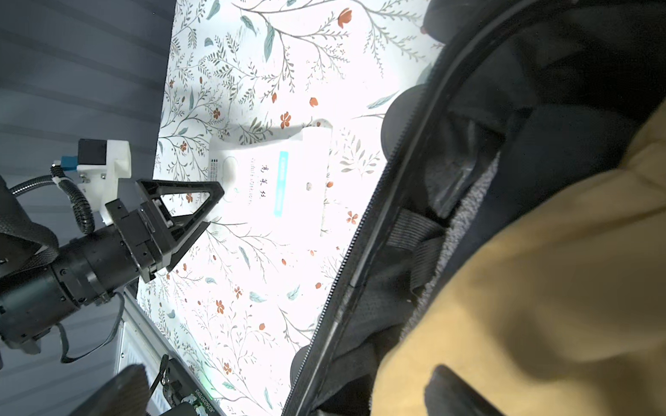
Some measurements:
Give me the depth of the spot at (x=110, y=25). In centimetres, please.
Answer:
Roughly 40.5 centimetres.
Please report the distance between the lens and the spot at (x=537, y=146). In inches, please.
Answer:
5.0 inches.
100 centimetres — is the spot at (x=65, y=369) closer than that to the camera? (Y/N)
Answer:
Y.
